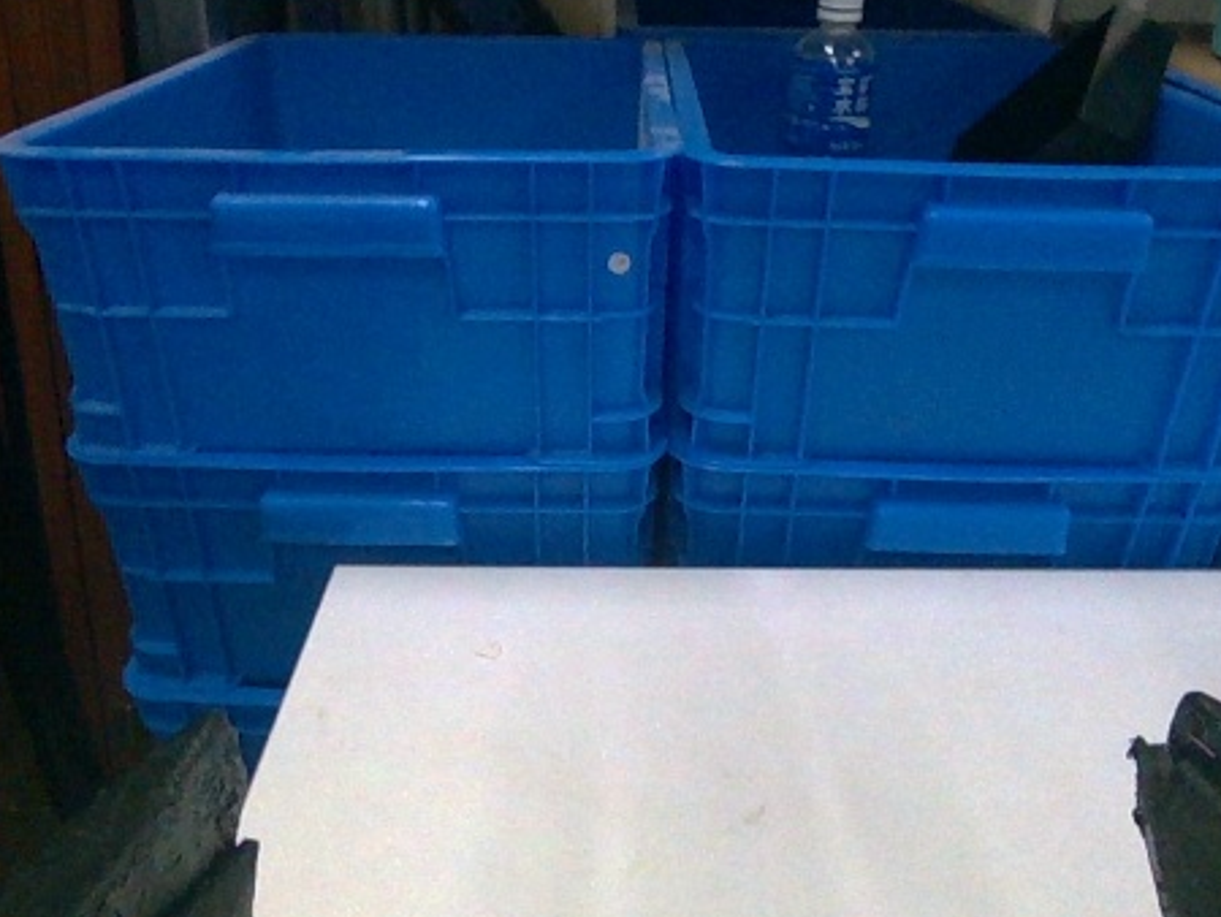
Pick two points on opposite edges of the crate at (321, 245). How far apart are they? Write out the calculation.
Real size ~ 29.4 cm
Opposite edges: (35, 241), (664, 250)
Size in pixels = sqrt((664 - 35)**2 + (250 - 241)**2) = 629 px
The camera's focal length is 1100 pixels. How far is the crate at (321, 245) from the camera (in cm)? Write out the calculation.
Distance from the camera = focal length * real size / size in pixels = 1100 * 29.4 / 629 = 51.4 cm
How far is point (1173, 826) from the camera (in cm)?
10.0
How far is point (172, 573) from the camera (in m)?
0.604
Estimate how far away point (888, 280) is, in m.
0.520
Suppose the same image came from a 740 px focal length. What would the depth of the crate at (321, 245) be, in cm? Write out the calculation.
Distance from the camera = focal length * real size / size in pixels = 740 * 29.4 / 629 = 34.6 cm
